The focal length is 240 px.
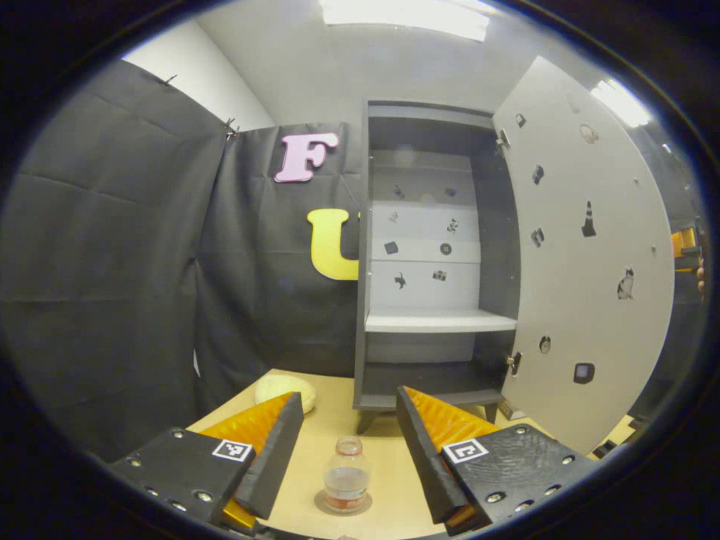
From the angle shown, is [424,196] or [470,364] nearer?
[470,364]

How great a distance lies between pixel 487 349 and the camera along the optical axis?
60.7cm

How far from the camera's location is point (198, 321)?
869 mm

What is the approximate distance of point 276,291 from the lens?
920 mm

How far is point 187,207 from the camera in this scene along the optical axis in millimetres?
832

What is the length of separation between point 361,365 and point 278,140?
1.22 meters

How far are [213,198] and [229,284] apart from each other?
1.598 ft

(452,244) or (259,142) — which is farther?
(259,142)

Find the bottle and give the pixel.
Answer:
(345,485)

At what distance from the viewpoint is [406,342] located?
0.73 meters

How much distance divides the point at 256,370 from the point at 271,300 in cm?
39.6

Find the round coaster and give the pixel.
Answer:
(322, 506)

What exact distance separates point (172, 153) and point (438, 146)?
108.8 centimetres

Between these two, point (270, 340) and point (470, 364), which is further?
point (270, 340)

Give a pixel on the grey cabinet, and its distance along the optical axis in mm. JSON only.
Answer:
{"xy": [429, 258], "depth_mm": 768}

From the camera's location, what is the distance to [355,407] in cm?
45.6

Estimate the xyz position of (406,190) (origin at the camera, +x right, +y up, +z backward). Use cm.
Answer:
(16.4, 31.8, -79.1)

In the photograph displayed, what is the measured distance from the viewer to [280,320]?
2.988 feet

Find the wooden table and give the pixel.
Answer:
[388, 481]

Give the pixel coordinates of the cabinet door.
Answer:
(583, 277)

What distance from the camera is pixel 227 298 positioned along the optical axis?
922mm

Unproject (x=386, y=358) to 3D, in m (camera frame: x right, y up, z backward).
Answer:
(0.089, -0.324, -0.728)
